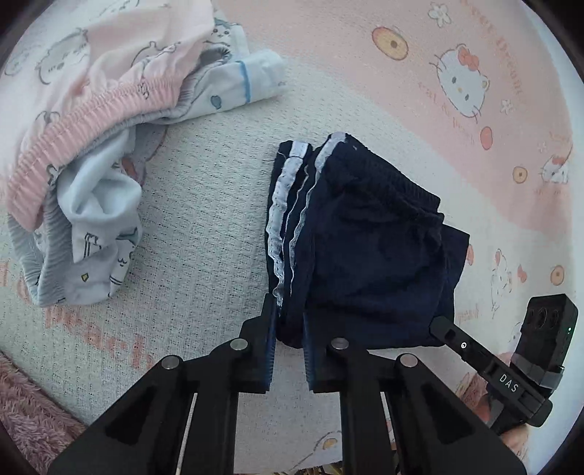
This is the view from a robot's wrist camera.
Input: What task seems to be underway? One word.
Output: Folding
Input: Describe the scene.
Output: A black gripper reaches toward a bunched-up dark navy garment with white stripes, lying on a pale, cartoon-patterned fabric surface. Pink and white printed cloth is piled at the upper left. Another black mechanical part is visible at the right edge, near someone's fingers.
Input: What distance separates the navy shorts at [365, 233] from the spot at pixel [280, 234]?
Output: Approximately 5.9 cm.
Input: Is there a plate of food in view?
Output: No, there isn't.
